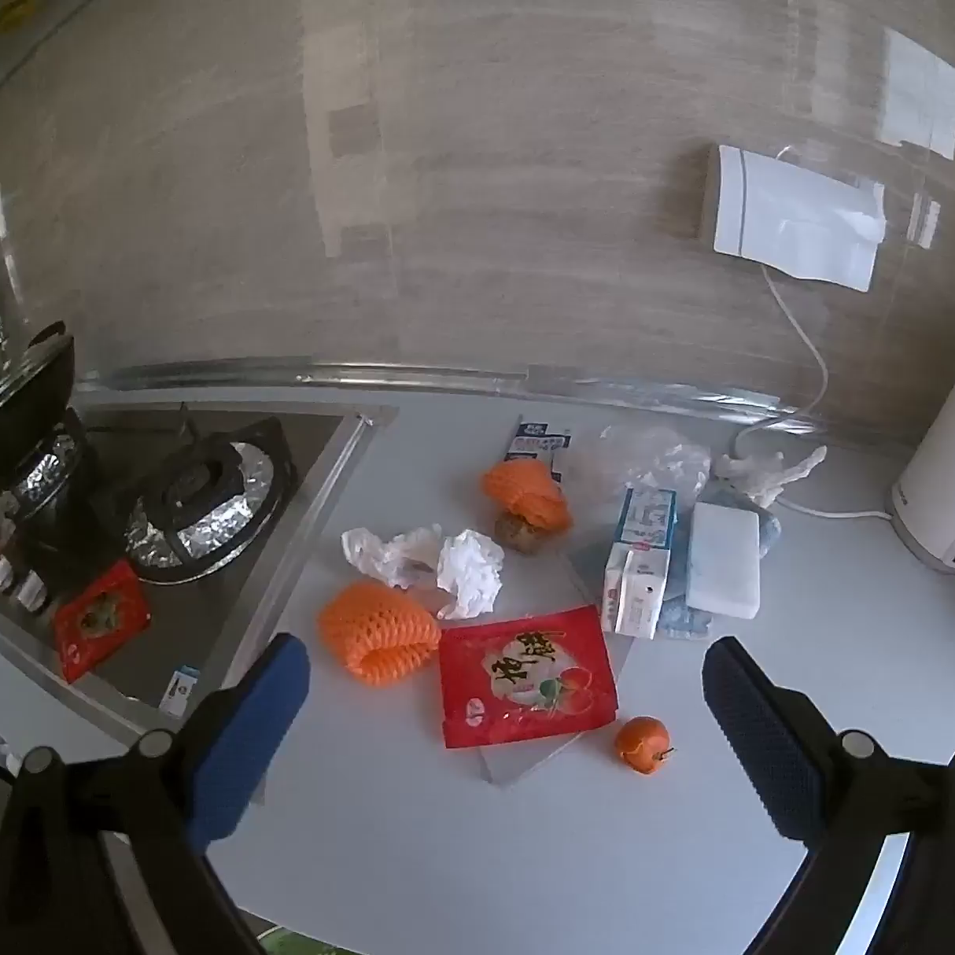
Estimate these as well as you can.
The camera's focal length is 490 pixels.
Measure the width of the red packet near (x=519, y=680) from the image. 116 mm
Let me know the depth of the red packet near (x=519, y=680). 313 mm
